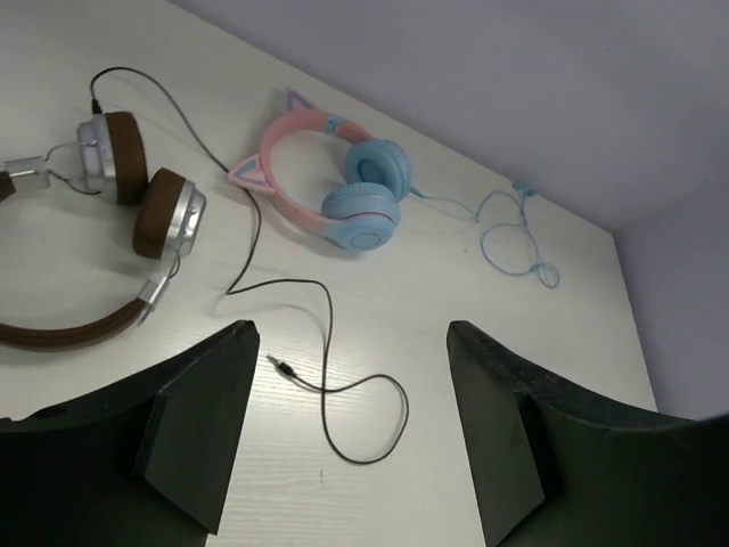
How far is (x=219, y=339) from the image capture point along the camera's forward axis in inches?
4.85

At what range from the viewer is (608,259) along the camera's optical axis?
0.905 m

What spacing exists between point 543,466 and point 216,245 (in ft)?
1.385

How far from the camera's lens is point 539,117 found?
0.687m

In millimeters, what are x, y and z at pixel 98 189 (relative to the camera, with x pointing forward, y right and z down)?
(374, -228, -76)

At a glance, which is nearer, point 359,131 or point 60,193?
point 60,193

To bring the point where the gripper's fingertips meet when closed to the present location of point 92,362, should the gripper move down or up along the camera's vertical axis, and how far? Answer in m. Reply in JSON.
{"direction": "down", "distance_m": 0.050}

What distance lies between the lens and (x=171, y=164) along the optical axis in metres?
0.451

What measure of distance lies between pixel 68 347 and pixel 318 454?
231 mm

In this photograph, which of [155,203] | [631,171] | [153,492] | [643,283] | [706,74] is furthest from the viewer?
[643,283]

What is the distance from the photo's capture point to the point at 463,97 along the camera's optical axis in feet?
2.138

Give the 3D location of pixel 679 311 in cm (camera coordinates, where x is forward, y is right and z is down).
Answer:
(81.9, 57.9, 5.9)

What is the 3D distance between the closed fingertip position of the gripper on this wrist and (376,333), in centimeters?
36.8

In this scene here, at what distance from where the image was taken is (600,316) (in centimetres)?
80.2

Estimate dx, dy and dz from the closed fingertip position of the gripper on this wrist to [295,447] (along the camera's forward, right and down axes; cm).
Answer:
(26.6, -6.2, 14.0)

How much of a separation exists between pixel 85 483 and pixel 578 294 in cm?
83.4

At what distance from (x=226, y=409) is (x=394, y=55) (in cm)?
58.4

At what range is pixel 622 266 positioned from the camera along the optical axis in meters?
0.934

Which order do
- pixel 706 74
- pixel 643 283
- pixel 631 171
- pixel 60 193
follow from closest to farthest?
pixel 60 193, pixel 706 74, pixel 631 171, pixel 643 283

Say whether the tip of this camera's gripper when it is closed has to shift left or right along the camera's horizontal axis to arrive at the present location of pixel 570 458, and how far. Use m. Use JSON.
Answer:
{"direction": "right", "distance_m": 0.033}

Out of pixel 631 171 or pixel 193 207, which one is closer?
pixel 193 207

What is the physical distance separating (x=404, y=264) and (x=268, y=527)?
0.334 metres

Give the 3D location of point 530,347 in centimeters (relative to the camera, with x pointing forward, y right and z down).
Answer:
(65.8, 24.1, 9.9)

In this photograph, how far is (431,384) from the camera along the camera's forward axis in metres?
0.531

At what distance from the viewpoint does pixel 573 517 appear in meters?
0.064

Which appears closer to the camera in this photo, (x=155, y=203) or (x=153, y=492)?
(x=153, y=492)

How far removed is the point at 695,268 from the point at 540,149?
0.378m
